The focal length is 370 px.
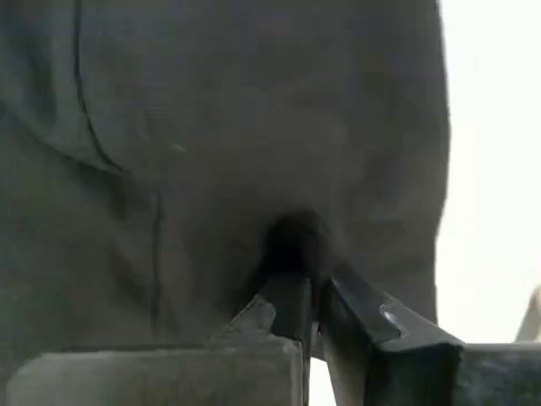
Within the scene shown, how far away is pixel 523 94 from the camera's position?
12.0cm

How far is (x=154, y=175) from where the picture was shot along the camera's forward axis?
0.333 feet

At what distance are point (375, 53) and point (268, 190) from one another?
48 millimetres

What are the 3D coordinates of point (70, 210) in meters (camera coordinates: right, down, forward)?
(-0.056, 0.002, 0.102)

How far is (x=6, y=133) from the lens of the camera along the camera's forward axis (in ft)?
0.311

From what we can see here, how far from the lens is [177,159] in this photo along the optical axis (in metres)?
0.100

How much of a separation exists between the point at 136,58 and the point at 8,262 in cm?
6.8

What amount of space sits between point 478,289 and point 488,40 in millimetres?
97

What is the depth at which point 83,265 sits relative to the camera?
10.7cm

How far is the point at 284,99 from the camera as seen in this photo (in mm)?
99

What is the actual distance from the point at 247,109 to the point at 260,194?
0.078 ft

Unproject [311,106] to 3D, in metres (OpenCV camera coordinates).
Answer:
(0.011, -0.027, 0.101)

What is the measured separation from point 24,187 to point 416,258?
0.393 feet

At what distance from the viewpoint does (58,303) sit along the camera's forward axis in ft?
0.360

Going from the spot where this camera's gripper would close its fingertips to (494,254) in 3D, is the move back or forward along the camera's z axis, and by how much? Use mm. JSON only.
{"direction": "forward", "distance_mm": 34}

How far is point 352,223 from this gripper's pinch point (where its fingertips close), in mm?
19

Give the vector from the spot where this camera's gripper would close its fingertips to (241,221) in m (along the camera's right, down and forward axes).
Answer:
(-0.021, -0.015, -0.001)

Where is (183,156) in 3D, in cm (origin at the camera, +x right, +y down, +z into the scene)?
(-2.4, -1.3, 10.0)

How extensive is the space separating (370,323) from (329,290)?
0.020m

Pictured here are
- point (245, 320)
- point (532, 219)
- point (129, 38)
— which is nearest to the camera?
point (245, 320)

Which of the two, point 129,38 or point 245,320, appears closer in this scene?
point 245,320

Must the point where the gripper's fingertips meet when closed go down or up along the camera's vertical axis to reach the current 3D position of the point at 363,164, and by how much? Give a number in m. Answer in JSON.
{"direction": "up", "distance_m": 0.032}

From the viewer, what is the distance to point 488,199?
13.3cm

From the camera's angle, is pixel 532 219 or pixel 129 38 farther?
pixel 532 219

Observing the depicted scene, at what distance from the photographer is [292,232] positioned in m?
0.108

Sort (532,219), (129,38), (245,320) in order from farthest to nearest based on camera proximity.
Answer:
1. (532,219)
2. (129,38)
3. (245,320)
